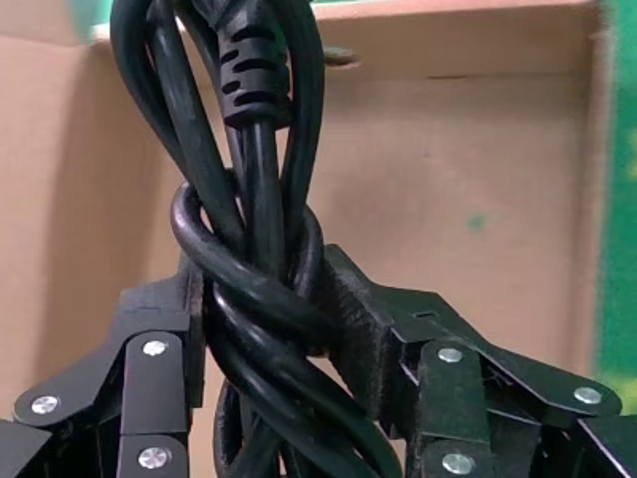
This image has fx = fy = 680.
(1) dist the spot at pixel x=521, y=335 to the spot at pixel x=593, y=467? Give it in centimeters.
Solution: Just about 17.6 cm.
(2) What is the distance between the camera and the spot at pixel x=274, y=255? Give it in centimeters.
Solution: Its depth is about 14.0 cm.
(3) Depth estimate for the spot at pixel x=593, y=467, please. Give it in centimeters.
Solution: 10.8 cm, roughly.
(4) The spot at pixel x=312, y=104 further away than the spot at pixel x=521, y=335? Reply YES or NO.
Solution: NO.
